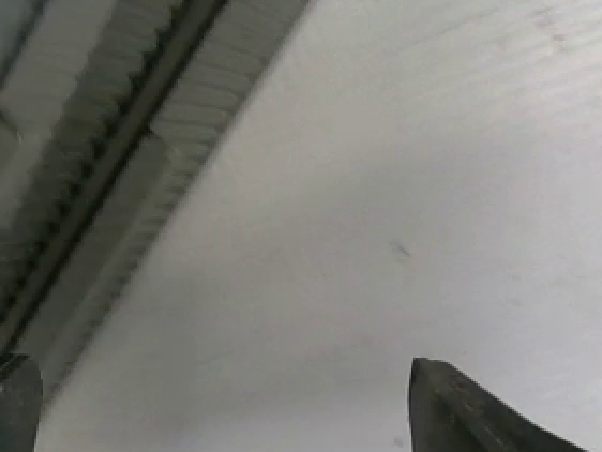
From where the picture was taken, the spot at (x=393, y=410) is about twenty-three centimetres away.
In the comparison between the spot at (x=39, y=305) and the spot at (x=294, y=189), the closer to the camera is the spot at (x=39, y=305).
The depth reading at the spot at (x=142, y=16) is sixteen centimetres.
